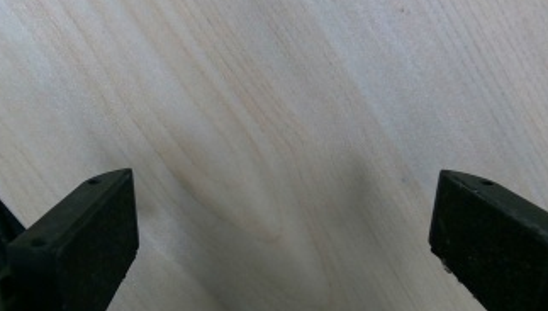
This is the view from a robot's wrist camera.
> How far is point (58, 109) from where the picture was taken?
The camera is 0.105 meters from point (58, 109).
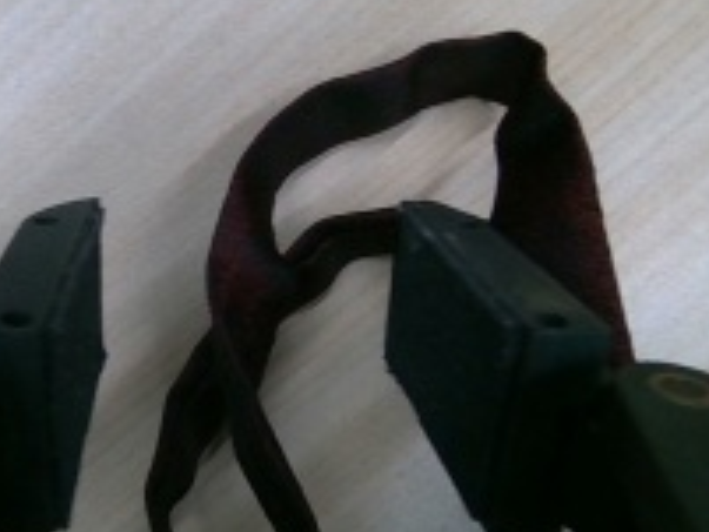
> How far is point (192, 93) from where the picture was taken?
The camera is 0.125 meters from point (192, 93).
